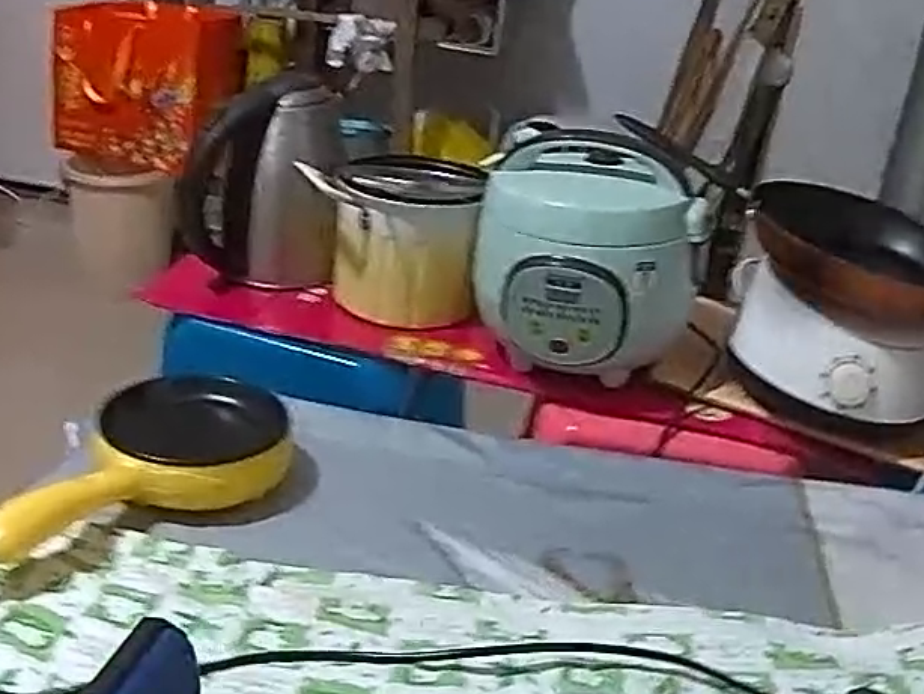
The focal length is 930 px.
How far away from the viewer does the rice cooker located at (589, 232) sit? Give it in cm.

81.1

How far away from the viewer does the yellow mini frying pan sit? Give it in cm.

61.0

Would the rice cooker located at (589, 232) make it through a 10cm-wide passage? True or false?

false

